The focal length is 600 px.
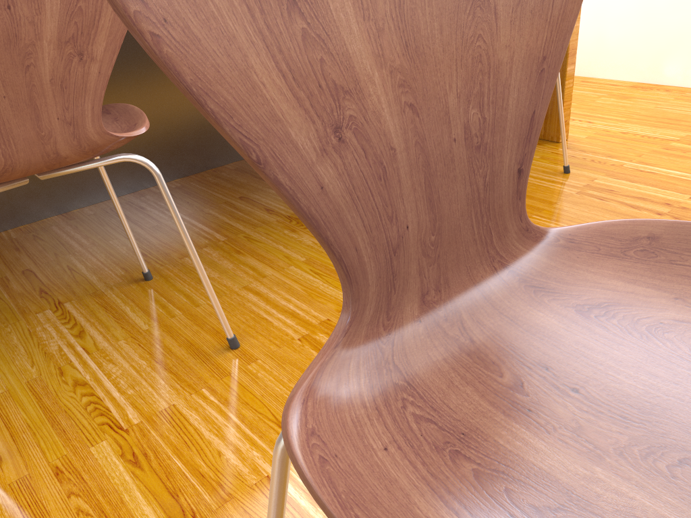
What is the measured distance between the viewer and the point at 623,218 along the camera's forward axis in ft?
4.62

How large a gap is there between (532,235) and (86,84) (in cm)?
62

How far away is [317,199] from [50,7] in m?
0.58

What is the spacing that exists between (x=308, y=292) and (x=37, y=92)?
618mm

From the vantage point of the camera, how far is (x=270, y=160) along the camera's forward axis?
0.31 meters

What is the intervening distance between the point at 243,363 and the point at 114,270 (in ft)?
1.69

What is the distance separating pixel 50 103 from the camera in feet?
2.52

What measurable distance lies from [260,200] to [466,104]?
51.9 inches

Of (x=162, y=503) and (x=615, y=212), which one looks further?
(x=615, y=212)

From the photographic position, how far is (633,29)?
2.55 metres

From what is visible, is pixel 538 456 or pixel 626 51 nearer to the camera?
pixel 538 456

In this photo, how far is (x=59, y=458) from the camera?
85 cm

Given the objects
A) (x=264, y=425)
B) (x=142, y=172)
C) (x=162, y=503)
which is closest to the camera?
(x=162, y=503)

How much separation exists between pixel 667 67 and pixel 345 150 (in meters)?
2.65

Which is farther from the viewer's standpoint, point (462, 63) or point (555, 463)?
point (462, 63)

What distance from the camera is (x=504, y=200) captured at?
44cm

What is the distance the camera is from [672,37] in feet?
8.04

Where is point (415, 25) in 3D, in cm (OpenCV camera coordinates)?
(4, -14, 37)

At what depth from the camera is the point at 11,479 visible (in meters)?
0.82

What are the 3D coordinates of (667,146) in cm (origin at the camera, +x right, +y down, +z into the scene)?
(99, -35, 184)

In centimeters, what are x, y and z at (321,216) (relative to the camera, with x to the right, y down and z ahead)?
(-1, -2, 34)

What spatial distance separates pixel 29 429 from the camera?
2.97 ft

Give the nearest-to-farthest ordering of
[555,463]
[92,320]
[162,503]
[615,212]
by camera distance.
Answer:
[555,463], [162,503], [92,320], [615,212]
